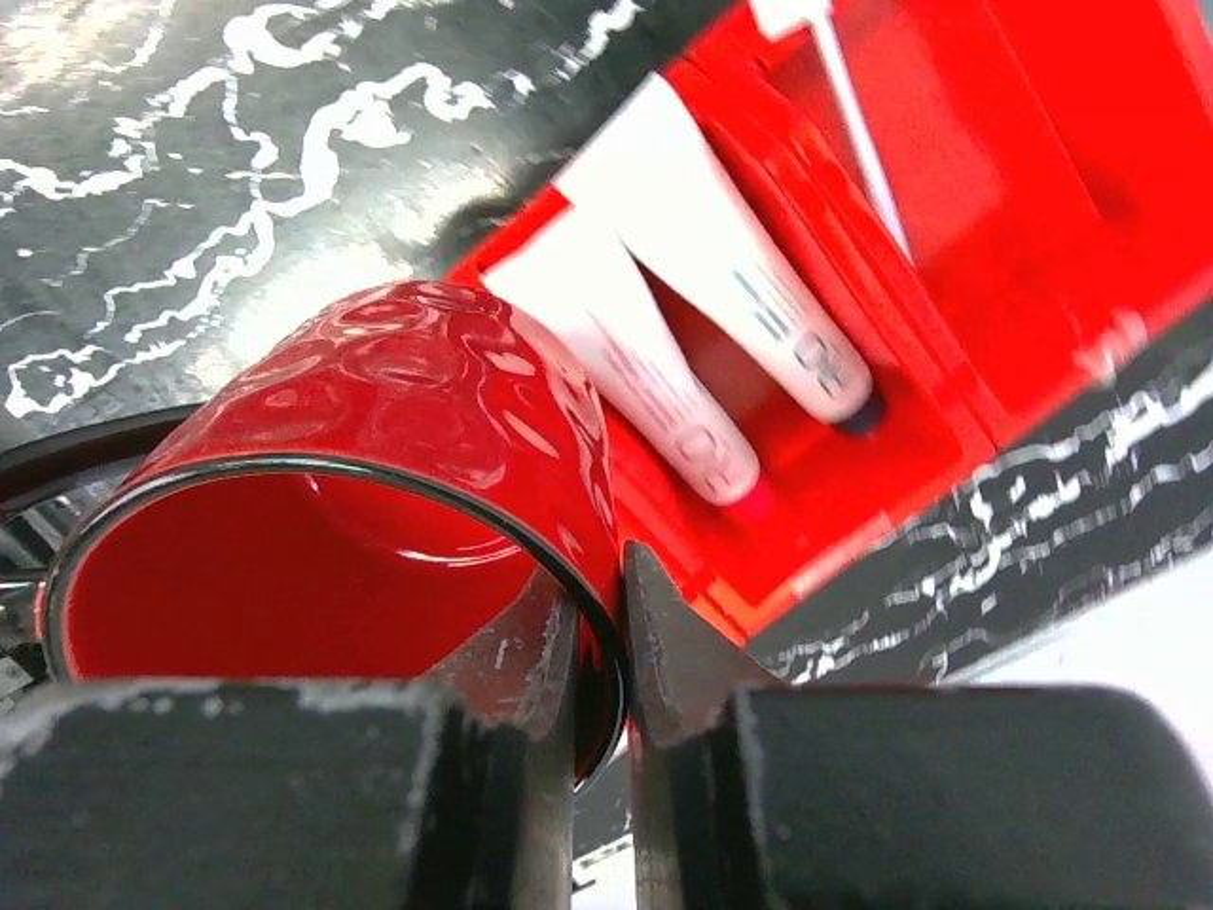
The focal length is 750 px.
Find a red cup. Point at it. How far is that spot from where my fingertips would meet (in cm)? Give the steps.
Where the fingertips would meet: pixel (605, 559), depth ~ 14.9 cm
Red cup: pixel (389, 389), depth ~ 11.3 cm
Ahead = object depth - fingertip depth = 11.3 - 14.9 = -3.6 cm
Right of the fingertips ~ -3.3 cm
Down from the fingertips ~ -3.1 cm
Total distance = sqrt(ahead**2 + right**2 + down**2) = sqrt((-3.6)**2 + (-3.3)**2 + (-3.1)**2) = 5.8 cm
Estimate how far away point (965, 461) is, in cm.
27.9
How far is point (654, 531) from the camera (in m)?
0.281
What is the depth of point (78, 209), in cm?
29.0
